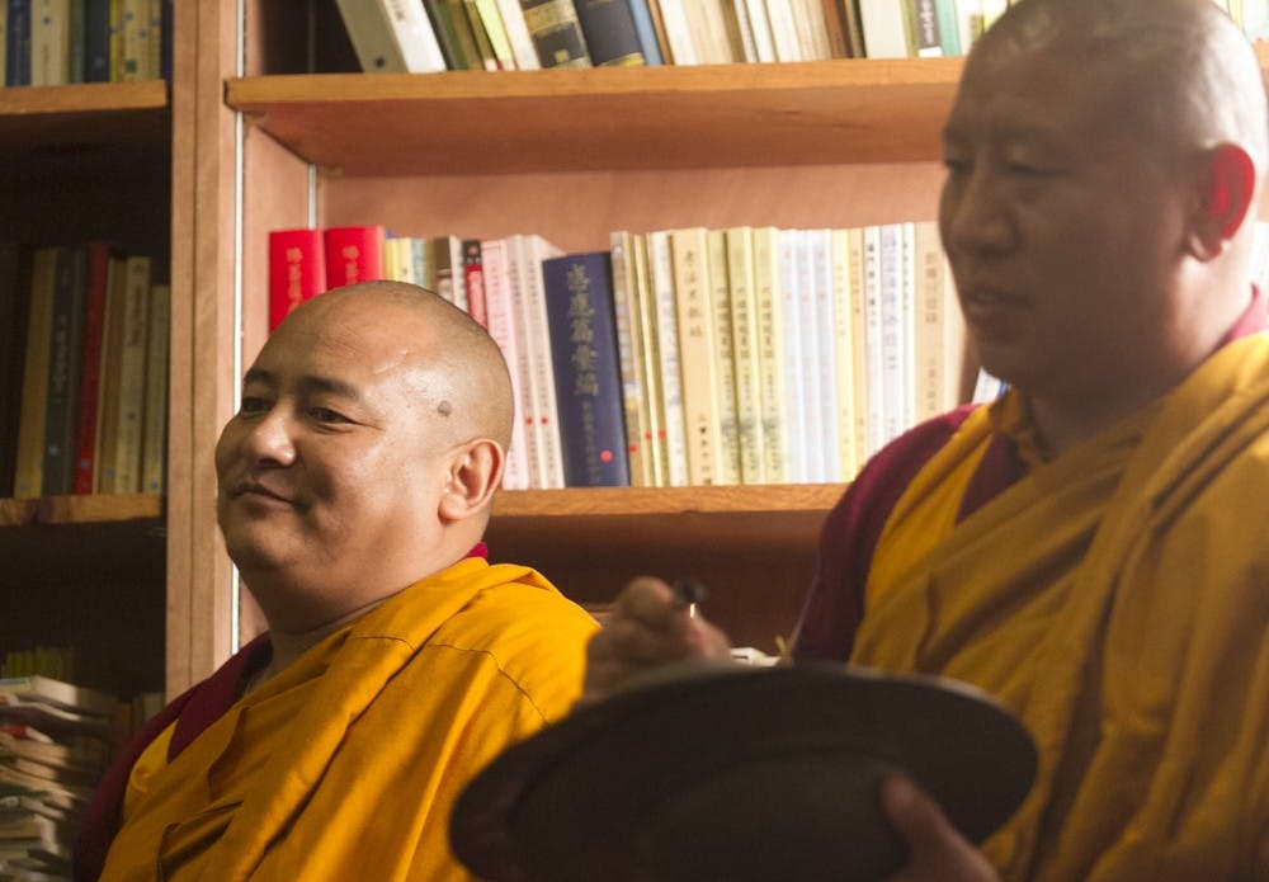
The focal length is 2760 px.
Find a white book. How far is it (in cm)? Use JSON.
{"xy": [668, 354], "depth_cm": 226.4}
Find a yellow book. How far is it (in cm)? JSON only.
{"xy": [770, 354], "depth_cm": 223.2}
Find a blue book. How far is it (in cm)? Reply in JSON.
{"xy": [585, 368], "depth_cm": 229.7}
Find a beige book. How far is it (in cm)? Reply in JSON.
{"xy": [723, 359], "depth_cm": 225.3}
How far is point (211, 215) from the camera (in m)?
2.302
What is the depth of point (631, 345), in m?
2.280
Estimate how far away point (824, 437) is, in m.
2.210
